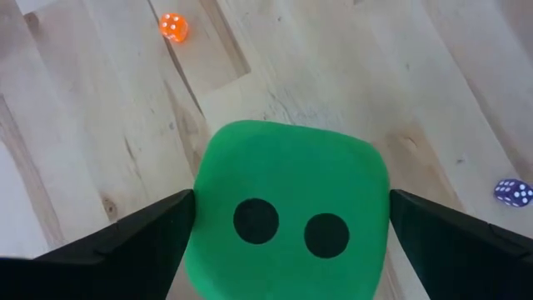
I can touch the die at pixel (291, 209) with my fingertips by moving 0.001 meters to the left, 0.001 meters down and 0.007 meters back.
